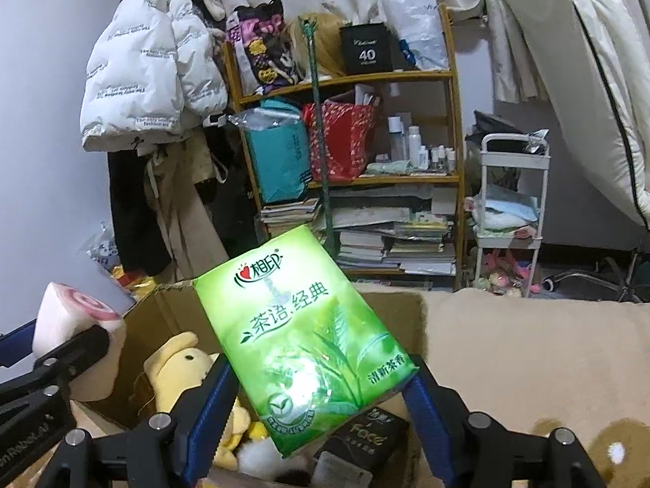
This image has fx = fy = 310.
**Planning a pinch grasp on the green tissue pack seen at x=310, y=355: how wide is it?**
Around 2.0 in

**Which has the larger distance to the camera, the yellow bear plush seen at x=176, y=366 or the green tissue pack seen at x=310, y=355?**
The yellow bear plush

